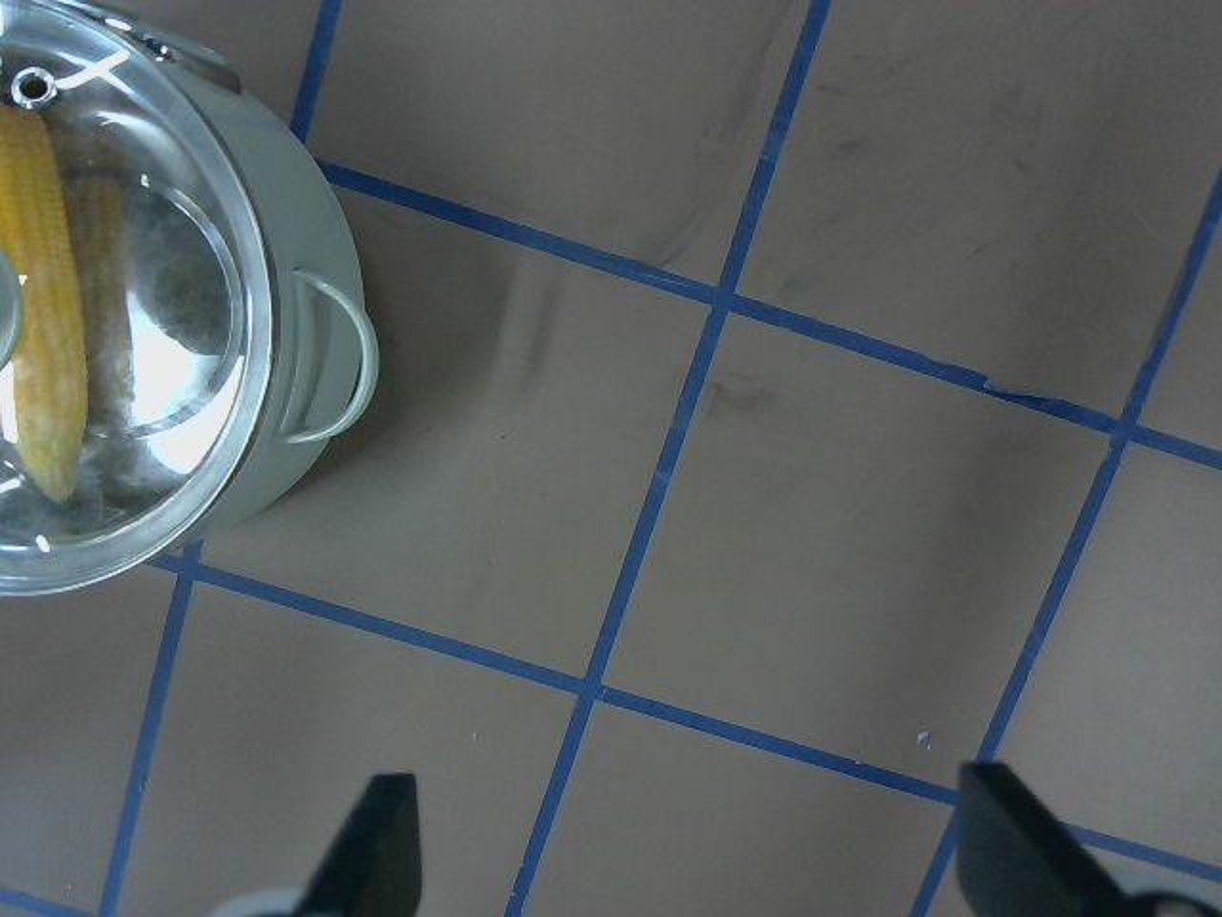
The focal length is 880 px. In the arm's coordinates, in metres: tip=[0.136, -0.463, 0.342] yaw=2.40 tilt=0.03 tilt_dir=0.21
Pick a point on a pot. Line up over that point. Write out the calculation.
Pot: pixel (188, 344)
Where the gripper would land: (648, 490)
Gap right in the image ≈ -0.226 m
Gap up in the image ≈ 0.086 m
Image right, in the arm's axes = (cos(yaw), sin(yaw)) = (cos(2.40), sin(2.40)) = (-0.737, 0.675)
Image up, in the arm's axes = (-sin(yaw), cos(yaw)) = (-0.675, -0.737)
Move = gap right × image right + gap up × image up = -0.226 × (-0.737, 0.675) + 0.086 × (-0.675, -0.737) = (0.109, -0.216) m
New position = tip + move = (0.136, -0.463) + (0.109, -0.216) = (0.245, -0.679) m
Distance to move = √(0.109² + (-0.216)²) = 0.242 m
Lined up to begin with (within 0.02 m)? 0.242 ≥ 0.02, so no
